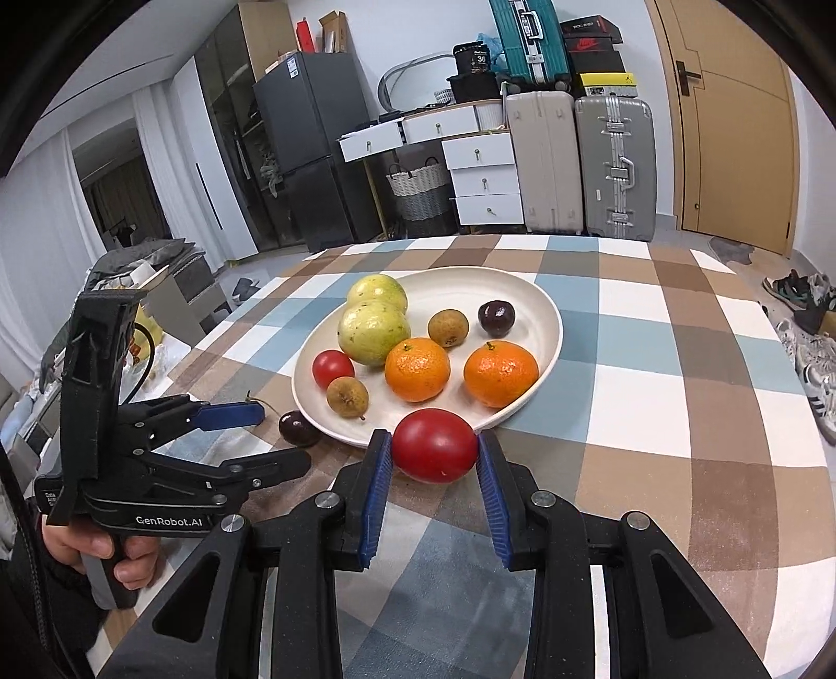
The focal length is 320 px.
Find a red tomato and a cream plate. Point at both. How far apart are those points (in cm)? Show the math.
Red tomato: at (433, 451), depth ≈ 11.7 cm
Cream plate: at (543, 313), depth ≈ 27.2 cm
Gap in the image plane ≈ 12.4 cm
Depth gap = 27.2 − 11.7 = 15.5 cm
Straight-line distance = √(gap in the image plane² + depth gap²) = √(12.4² + 15.5²) = 19.8 cm
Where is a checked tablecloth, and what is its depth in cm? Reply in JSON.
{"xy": [652, 417], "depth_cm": 18.9}
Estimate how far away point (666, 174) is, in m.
1.458
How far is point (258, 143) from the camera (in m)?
2.171
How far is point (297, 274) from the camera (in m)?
0.591
